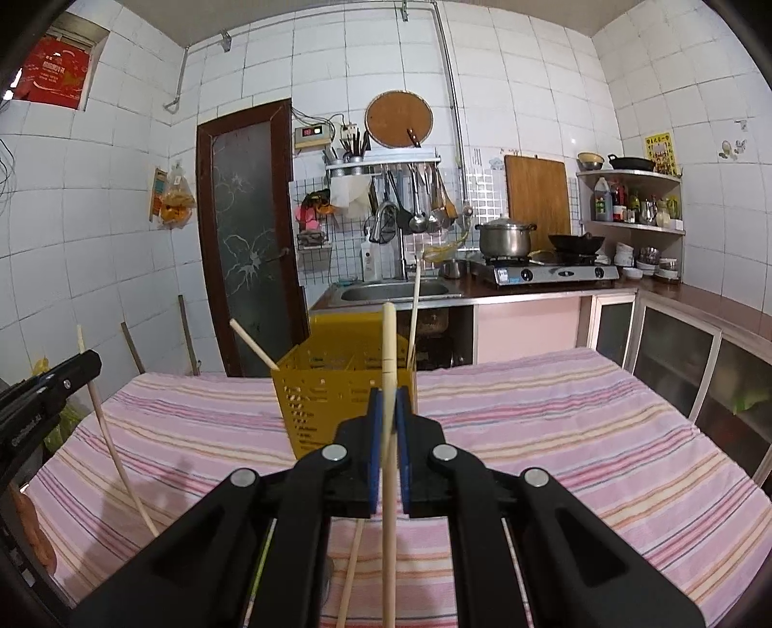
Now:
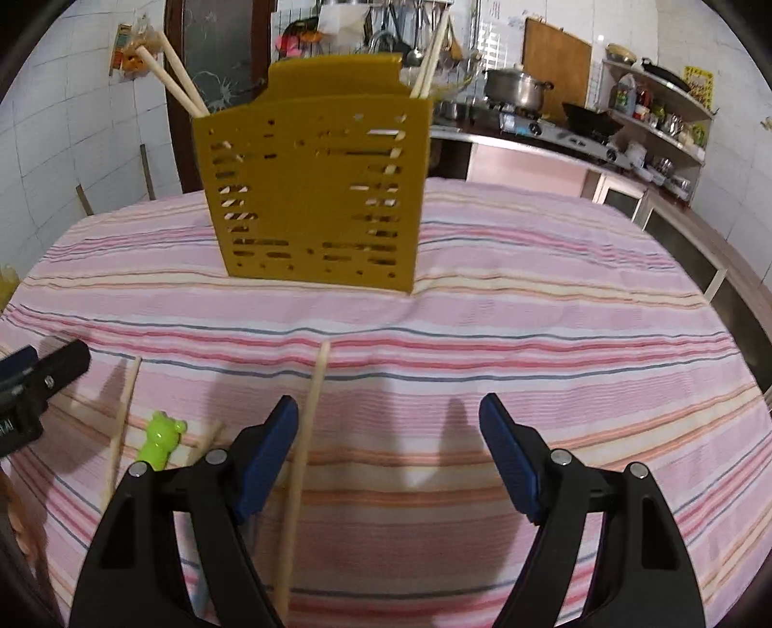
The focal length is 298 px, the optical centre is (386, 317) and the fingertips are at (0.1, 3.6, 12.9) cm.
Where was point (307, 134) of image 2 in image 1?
[344, 390]
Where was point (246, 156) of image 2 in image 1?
[307, 398]
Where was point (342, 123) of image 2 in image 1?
[364, 385]
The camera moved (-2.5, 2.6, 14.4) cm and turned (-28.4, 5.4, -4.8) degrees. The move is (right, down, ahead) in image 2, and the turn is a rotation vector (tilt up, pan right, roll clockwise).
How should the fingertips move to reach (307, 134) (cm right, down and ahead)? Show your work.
Same point in image 1: (344, 390)
Lens distortion: too large to triangulate
Depth by eye ≈ 14.0 cm
Right of the camera ≈ -4.4 cm
Down from the camera ≈ -10.2 cm
Offset = (right, down, depth) - fingertips = (-4.4, -10.2, 14.0) - (0.1, 3.6, 12.9) = (-4.5, -13.8, 1.1) cm
Would the fingertips close on that exact spot? no
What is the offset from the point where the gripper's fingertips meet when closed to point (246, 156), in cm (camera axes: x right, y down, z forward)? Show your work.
Same point in image 1: (307, 398)
Lens distortion: too large to triangulate
Depth by eye ≈ 14.8 cm
Right of the camera ≈ -8.6 cm
Down from the camera ≈ -9.8 cm
Offset = (right, down, depth) - fingertips = (-8.6, -9.8, 14.8) - (0.1, 3.6, 12.9) = (-8.7, -13.4, 1.9) cm
Would the fingertips close on that exact spot? no
